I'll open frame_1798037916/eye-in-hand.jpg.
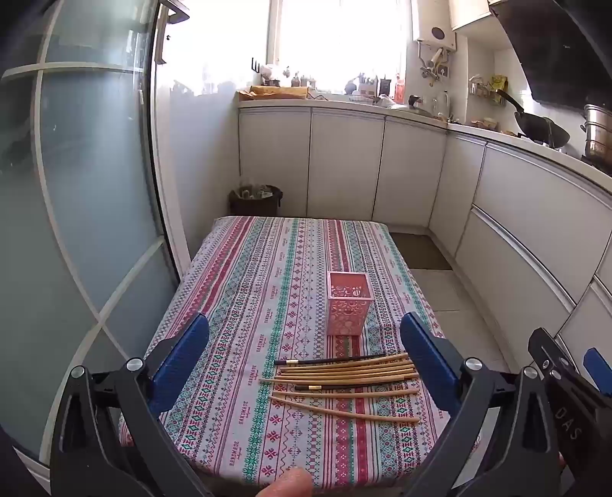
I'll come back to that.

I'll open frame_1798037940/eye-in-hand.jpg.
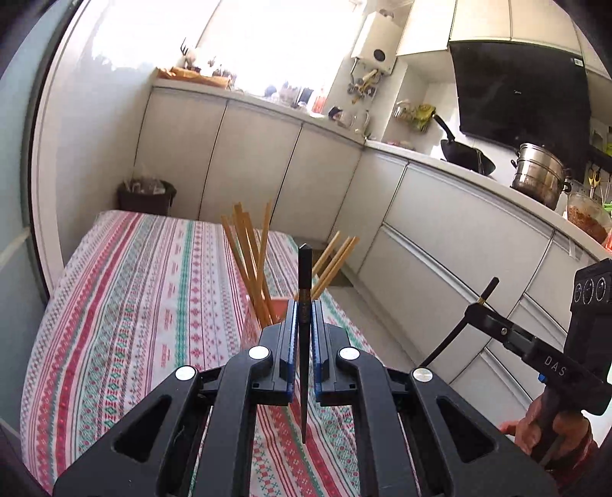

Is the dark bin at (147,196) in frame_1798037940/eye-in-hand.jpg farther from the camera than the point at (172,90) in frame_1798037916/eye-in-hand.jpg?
Yes

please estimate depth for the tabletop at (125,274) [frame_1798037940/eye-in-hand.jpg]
34.5 centimetres

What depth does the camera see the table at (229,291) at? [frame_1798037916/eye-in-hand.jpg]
51.7 centimetres

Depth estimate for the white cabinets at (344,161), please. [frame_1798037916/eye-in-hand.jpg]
122.9 centimetres

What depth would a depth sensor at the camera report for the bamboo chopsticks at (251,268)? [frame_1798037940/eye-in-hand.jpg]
28.0 centimetres

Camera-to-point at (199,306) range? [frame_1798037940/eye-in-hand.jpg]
37.2 centimetres

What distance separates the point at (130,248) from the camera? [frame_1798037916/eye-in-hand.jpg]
34.9 centimetres

